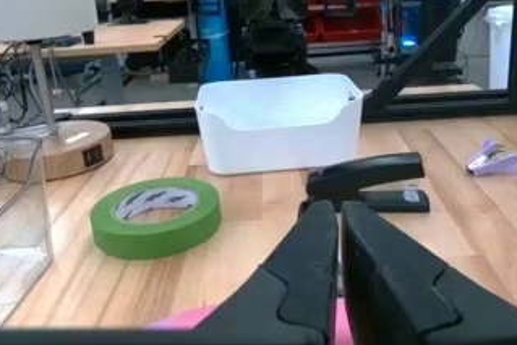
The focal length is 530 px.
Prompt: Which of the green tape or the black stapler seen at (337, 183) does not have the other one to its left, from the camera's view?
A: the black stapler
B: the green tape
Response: B

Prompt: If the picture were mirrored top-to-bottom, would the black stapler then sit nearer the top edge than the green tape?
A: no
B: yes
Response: A

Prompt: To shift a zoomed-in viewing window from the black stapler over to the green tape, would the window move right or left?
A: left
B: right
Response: A

